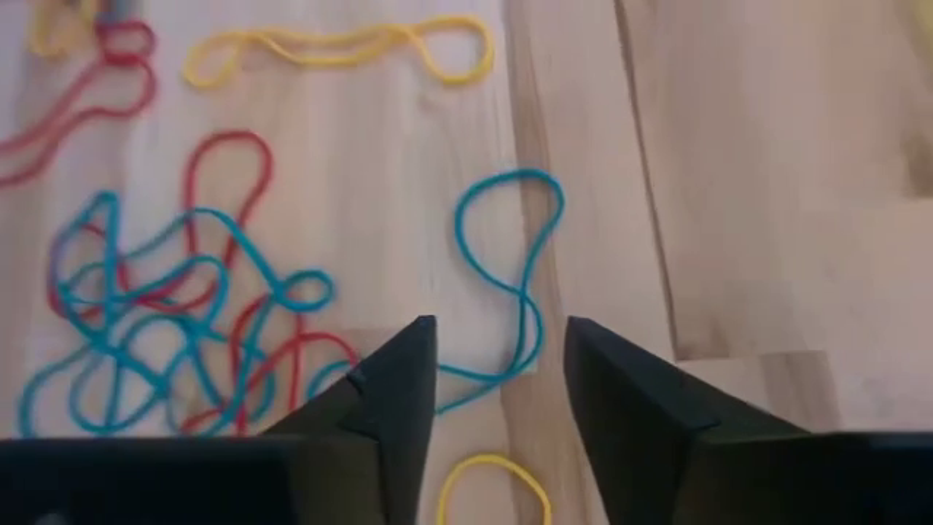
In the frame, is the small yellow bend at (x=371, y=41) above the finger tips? yes
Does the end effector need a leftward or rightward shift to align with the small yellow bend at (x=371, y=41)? left
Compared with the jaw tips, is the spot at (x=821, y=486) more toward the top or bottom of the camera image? bottom
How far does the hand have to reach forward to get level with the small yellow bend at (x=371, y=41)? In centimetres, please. 12.8 centimetres
